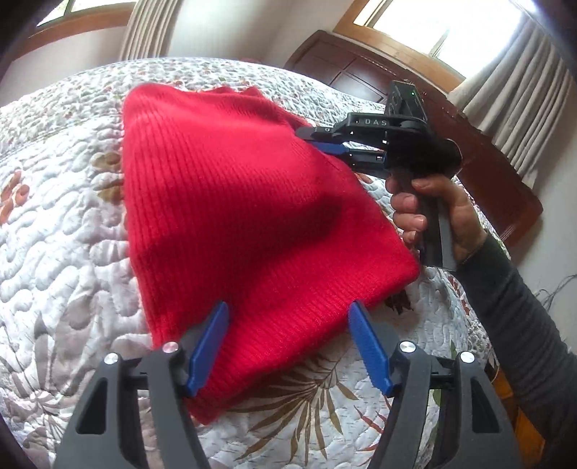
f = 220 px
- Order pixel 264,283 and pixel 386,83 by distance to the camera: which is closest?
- Of pixel 264,283 and pixel 386,83, the camera is closer to pixel 264,283.
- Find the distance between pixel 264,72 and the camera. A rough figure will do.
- Pixel 264,72 lies at roughly 0.30 meters from the camera.
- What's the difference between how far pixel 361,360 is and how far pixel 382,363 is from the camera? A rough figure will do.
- Depth-wise, pixel 361,360 exceeds pixel 382,363 by 0.07 meters.
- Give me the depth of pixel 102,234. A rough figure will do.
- Pixel 102,234 has a depth from the camera of 0.10 meters.
